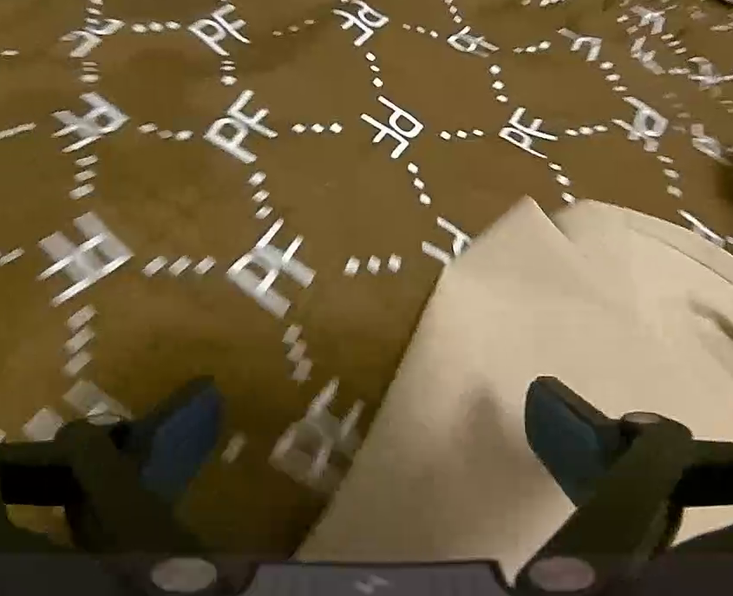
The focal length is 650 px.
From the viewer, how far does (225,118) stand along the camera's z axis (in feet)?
0.918

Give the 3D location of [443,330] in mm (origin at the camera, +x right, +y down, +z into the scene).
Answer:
(26, 11, 215)

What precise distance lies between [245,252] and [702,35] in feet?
1.479

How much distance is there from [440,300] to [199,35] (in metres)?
0.200

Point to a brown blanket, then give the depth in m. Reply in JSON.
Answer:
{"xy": [107, 195], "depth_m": 0.239}

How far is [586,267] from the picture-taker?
9.26 inches

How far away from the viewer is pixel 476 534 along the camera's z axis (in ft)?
0.591

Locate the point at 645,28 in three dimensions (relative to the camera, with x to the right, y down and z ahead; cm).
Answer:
(21.9, -20.6, 43.7)

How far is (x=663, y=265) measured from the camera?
0.857 feet

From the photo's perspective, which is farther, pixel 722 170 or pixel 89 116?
pixel 722 170

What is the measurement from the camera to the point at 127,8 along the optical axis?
311mm

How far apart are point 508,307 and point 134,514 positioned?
168 millimetres

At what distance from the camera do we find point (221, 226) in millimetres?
245

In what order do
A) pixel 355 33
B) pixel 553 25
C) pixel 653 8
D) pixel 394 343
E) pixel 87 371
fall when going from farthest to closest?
pixel 653 8
pixel 553 25
pixel 355 33
pixel 394 343
pixel 87 371

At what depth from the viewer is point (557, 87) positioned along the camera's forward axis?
353mm

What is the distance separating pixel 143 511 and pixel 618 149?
0.325 meters

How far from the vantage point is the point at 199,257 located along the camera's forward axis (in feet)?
0.769
